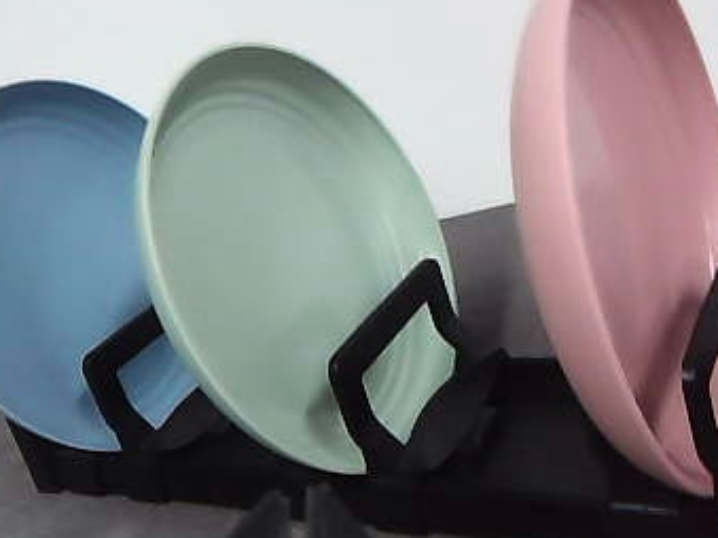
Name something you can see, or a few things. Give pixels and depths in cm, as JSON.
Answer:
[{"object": "pink plate", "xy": [636, 193], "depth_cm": 40.5}, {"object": "rack", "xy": [551, 467], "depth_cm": 40.9}, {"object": "blue plate", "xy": [32, 242], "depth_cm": 49.5}, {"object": "green plate", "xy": [276, 265], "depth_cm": 43.9}]

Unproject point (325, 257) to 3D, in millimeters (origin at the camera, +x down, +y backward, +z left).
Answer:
(-6, -468, 17)

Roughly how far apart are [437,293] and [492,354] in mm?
40

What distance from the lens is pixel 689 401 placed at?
1.053 ft

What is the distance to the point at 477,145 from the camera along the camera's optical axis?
73.1 cm

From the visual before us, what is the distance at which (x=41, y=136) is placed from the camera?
0.509 m

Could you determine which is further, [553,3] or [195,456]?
[195,456]

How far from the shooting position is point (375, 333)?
411mm

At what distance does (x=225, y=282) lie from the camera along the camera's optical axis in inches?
15.99

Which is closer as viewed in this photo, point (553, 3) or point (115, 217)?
point (553, 3)

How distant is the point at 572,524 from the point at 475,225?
1.254ft

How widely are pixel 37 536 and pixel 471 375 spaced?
0.753 ft

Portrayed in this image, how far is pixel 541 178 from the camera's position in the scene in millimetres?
280

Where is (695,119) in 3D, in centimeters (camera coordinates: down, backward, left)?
(-6.6, -44.0, -14.9)

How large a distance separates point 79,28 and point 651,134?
1.508ft

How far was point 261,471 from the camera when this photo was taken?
0.426m

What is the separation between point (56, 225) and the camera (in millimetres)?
510

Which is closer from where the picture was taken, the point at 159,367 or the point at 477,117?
the point at 159,367
